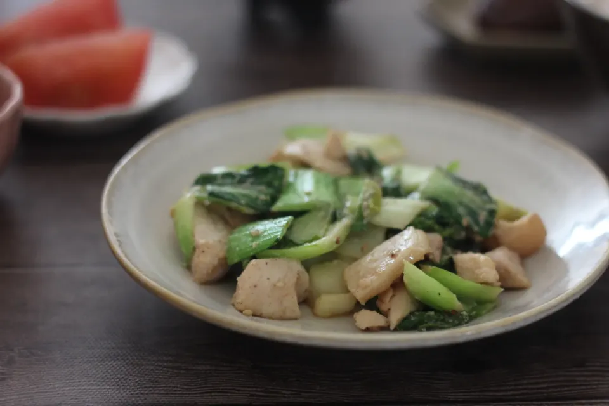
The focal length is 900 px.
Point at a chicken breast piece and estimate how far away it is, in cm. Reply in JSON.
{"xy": [385, 264], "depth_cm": 37.5}
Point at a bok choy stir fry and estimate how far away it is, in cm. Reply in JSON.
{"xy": [354, 235], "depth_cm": 40.3}
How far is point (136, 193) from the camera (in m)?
0.408
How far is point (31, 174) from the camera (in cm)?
48.9
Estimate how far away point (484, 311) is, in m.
0.374
